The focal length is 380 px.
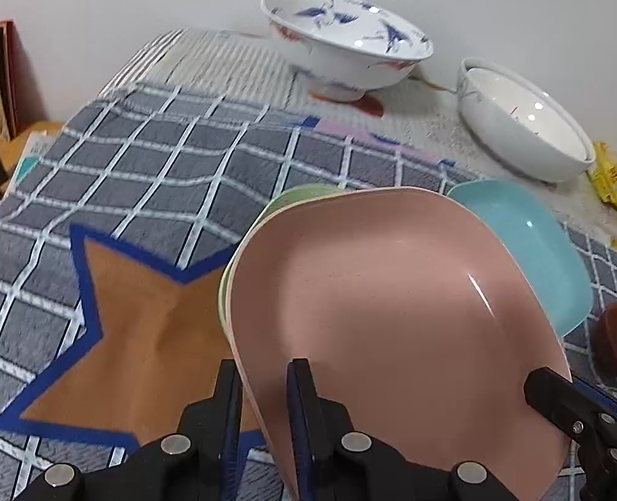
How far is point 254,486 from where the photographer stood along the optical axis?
15.5 centimetres

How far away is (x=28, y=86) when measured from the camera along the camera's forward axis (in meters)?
0.477

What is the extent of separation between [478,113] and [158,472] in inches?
15.95

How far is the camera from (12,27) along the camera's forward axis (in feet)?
1.267

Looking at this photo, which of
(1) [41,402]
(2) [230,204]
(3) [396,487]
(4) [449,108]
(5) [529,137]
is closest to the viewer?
(3) [396,487]

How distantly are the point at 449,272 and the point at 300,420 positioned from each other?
0.388ft

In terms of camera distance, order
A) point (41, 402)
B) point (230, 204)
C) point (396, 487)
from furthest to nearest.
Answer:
point (230, 204) > point (41, 402) > point (396, 487)

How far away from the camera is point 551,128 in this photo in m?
0.418

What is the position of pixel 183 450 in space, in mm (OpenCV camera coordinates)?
(-25, 42, 68)

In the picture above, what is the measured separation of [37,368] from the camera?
145 millimetres

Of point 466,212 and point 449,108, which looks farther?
point 449,108

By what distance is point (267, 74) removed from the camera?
0.377 m

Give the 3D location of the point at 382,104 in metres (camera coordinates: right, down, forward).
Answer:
(0.084, -0.161, 0.394)

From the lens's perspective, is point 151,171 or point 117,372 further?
point 151,171

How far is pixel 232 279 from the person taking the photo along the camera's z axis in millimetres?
124

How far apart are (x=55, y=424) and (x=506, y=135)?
428 millimetres

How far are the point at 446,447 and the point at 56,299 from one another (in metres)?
0.199

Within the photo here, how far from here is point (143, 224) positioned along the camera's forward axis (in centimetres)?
20.4

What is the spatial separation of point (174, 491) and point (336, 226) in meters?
0.123

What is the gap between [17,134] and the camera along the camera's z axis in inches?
19.42

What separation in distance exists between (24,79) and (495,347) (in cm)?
72.6

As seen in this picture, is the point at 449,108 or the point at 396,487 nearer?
the point at 396,487

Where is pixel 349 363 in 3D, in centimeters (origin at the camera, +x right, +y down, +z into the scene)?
(1.7, 4.4, 14.5)
